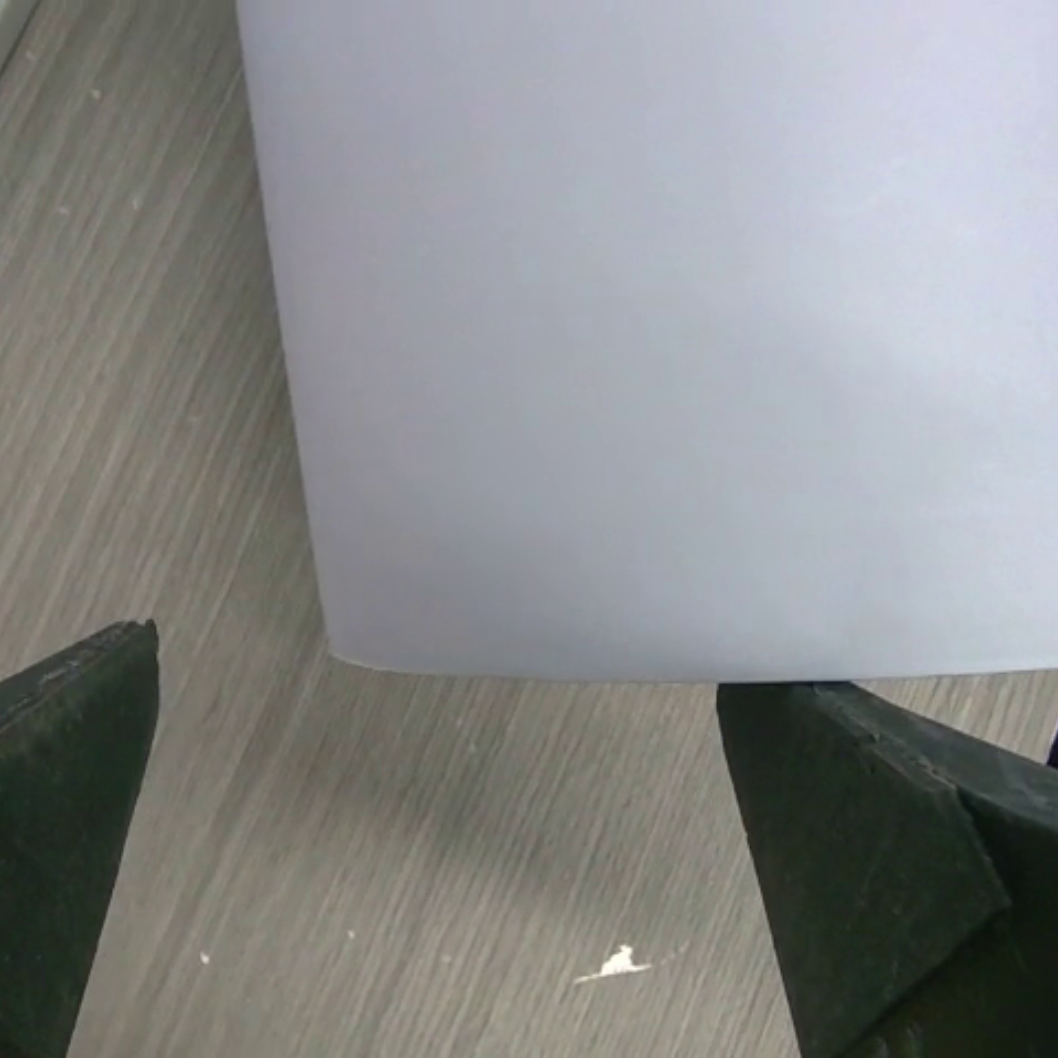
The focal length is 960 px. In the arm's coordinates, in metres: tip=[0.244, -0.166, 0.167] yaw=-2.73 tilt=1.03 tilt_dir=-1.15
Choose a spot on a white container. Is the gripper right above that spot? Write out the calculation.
White container: at (838, 314)
Going straight down, the gripper lands at: (435, 649)
Offset right in the picture: about 0.049 m
Offset up in the picture: about 0.037 m
Picture right, in the arm's axes = (cos(yaw), sin(yaw)) = (cos(-2.73), sin(-2.73)) = (-0.916, -0.400)
Picture up, in the arm's axes = (-sin(yaw), cos(yaw)) = (0.400, -0.916)
Move = offset right * picture right + offset up * picture up = 0.049 * (-0.916, -0.400) + 0.037 * (0.400, -0.916) = (-0.030, -0.053) m
New position = tip + move = (0.244, -0.166) + (-0.030, -0.053) = (0.214, -0.219) m
Length of the move = sqrt((-0.030)^2 + (-0.053)^2) = 0.061 m
Lined up (within 0.02 m)? 0.061 >= 0.02, so no
